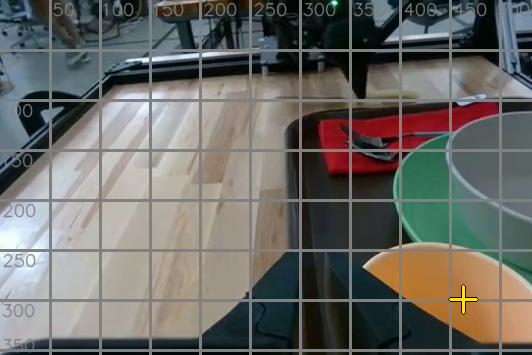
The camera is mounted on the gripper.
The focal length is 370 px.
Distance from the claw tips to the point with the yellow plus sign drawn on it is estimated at 4.8 in.
